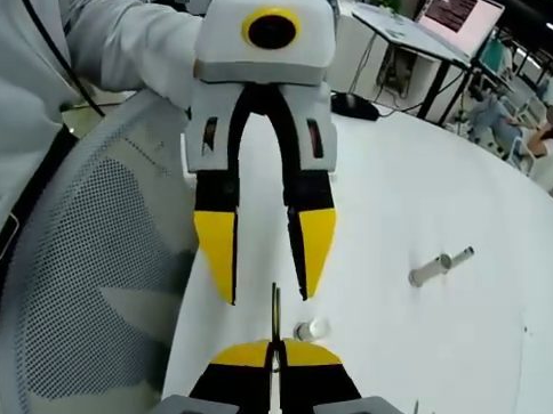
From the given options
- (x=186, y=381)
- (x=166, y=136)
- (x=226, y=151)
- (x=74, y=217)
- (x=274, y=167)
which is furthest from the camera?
(x=274, y=167)

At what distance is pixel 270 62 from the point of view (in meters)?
0.116

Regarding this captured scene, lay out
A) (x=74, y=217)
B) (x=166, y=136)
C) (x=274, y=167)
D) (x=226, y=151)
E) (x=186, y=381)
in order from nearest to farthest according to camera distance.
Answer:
(x=226, y=151), (x=74, y=217), (x=186, y=381), (x=166, y=136), (x=274, y=167)

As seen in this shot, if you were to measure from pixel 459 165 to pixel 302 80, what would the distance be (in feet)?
1.576

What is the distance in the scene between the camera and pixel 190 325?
22.3 cm

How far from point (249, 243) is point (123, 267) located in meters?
0.150

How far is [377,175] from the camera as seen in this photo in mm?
364

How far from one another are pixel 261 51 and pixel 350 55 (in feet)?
6.491

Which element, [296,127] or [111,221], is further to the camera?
[111,221]

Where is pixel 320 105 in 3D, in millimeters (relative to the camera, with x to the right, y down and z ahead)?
(27, -62, 136)

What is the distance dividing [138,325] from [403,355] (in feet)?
1.037

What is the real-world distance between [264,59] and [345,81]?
2.073 meters

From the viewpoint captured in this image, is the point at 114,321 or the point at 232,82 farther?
the point at 114,321

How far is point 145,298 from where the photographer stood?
0.243m

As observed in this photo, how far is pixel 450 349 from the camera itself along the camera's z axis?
8.47 inches

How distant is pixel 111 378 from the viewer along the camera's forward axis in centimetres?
15.9

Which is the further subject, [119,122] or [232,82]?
[119,122]

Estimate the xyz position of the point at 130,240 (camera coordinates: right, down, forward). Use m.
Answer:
(-0.161, 0.033, 0.231)

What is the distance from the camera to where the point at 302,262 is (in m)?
0.125

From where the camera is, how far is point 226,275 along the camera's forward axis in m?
0.119

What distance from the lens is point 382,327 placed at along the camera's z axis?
0.768ft

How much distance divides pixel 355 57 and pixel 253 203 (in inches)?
73.81

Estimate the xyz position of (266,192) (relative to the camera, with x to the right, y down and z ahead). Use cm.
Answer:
(-1.3, -2.0, 32.6)
